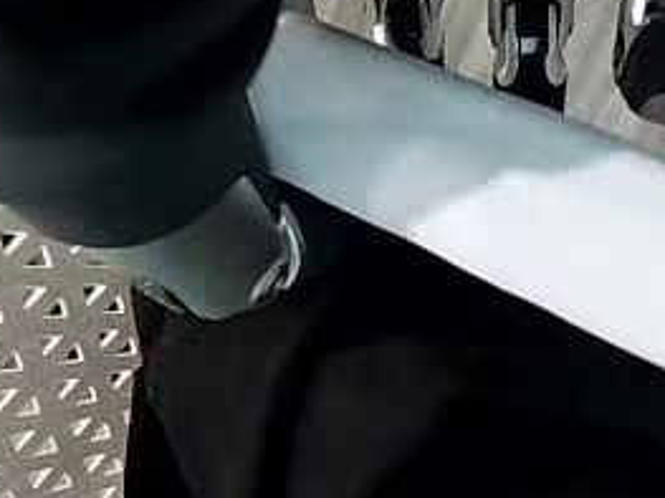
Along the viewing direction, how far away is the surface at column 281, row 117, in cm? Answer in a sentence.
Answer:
The distance between the lens and the surface at column 281, row 117 is 10.6 cm.
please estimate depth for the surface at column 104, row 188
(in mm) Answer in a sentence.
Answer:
Relative to the camera, the surface at column 104, row 188 sits at a depth of 69 mm.
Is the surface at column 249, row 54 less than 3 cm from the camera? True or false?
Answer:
False
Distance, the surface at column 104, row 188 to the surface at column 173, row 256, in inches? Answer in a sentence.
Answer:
The 3D distance between the surface at column 104, row 188 and the surface at column 173, row 256 comes to 0.6 in.
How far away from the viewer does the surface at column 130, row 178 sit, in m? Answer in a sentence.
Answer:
The surface at column 130, row 178 lies at roughly 0.069 m from the camera.
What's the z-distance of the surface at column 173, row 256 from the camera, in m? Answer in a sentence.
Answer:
In camera coordinates, the surface at column 173, row 256 has a depth of 0.083 m.
